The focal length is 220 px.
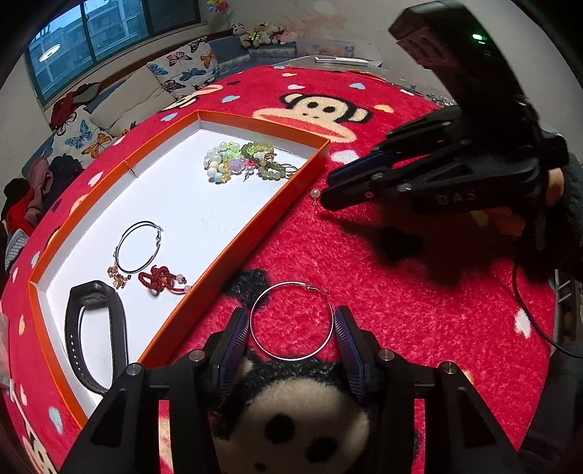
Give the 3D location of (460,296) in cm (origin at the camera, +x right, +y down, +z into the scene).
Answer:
(12.5, 3.2, 12.9)

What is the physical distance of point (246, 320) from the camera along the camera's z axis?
0.116 m

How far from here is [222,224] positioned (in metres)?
0.168

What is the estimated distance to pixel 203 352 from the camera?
0.255 feet

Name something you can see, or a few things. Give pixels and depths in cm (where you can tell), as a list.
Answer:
- black band (97, 328)
- red knot charm (160, 279): 13.7 cm
- silver hoop earring (291, 321)
- pearl earring (316, 194)
- orange-rimmed white tray (254, 233): 14.3 cm
- cable (537, 329)

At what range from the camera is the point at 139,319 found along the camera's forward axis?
12.8 centimetres

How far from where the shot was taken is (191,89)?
125.3cm

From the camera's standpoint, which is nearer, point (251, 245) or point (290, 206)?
point (251, 245)

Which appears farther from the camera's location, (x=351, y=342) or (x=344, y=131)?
(x=344, y=131)

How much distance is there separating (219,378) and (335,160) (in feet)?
0.692

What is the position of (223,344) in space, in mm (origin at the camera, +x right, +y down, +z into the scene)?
(-29, 39, 86)

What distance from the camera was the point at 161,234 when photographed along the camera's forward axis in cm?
16.4

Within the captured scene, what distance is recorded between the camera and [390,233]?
0.162 m

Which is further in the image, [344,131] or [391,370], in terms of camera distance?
[344,131]

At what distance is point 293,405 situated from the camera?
0.104m

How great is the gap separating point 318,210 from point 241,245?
0.240 feet

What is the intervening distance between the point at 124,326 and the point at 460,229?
28.5 centimetres

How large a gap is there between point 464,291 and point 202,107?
429mm
